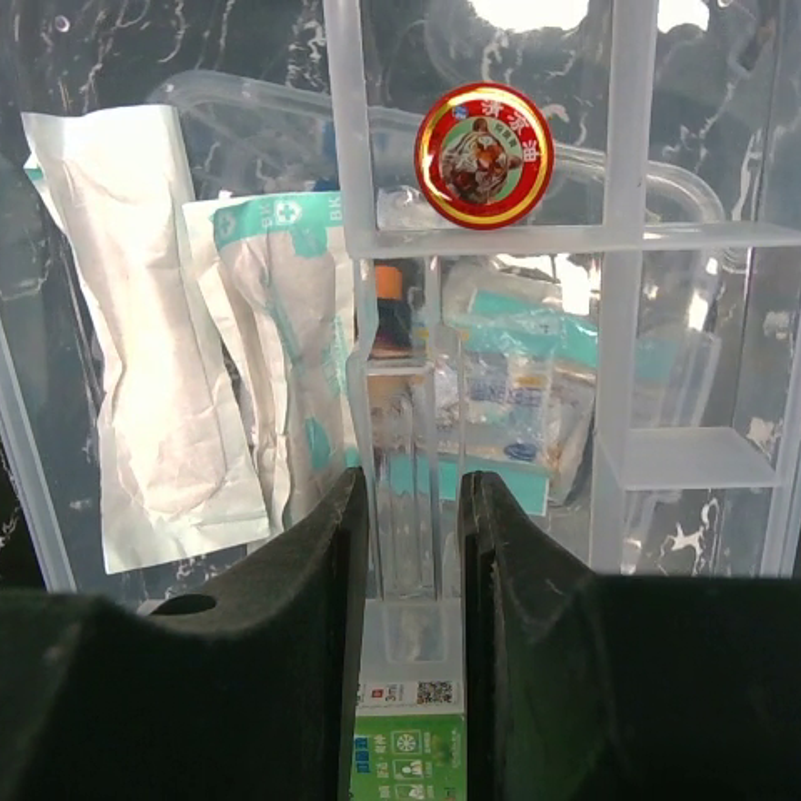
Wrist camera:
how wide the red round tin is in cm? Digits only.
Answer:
2.7
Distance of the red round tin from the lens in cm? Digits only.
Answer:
12.7
